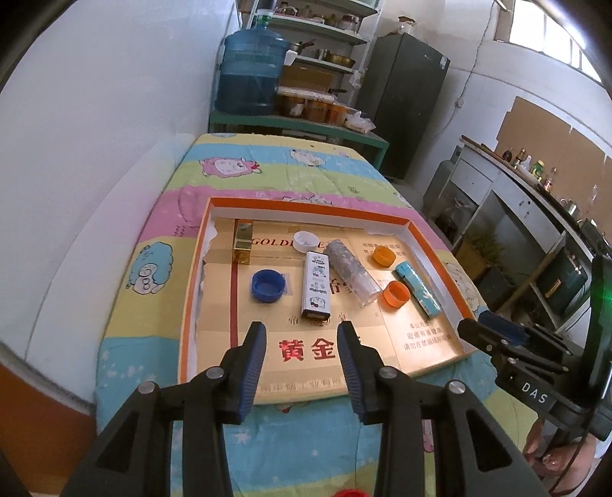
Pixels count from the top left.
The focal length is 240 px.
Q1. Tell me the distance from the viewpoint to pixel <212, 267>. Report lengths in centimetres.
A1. Around 22.0 centimetres

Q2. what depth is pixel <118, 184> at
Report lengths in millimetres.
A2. Around 180 millimetres

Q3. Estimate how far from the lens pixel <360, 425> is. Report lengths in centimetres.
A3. Around 15.2 centimetres

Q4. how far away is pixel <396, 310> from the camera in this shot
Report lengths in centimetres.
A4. Around 24.2 centimetres

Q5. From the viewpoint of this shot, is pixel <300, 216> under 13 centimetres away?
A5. No

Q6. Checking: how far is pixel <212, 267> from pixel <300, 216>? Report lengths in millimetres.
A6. Around 139 millimetres

